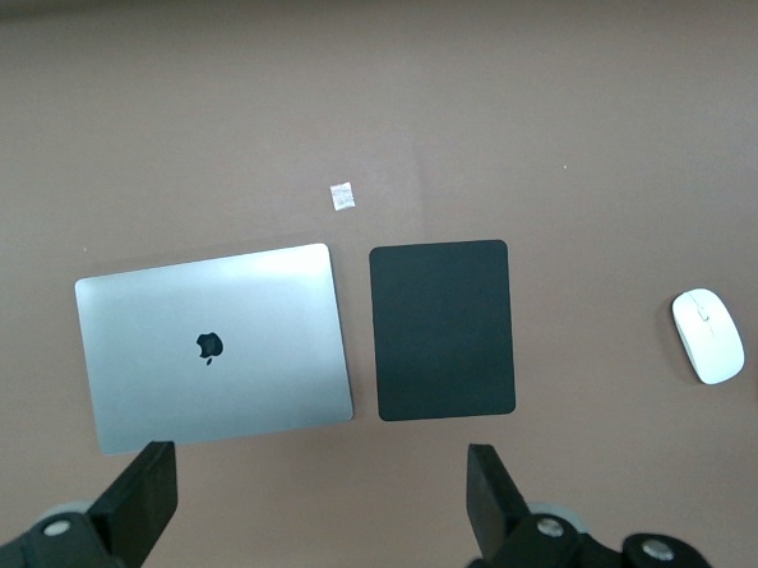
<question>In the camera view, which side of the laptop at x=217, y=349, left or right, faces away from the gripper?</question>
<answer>Left</answer>
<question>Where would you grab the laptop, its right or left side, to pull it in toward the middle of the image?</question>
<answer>Right</answer>
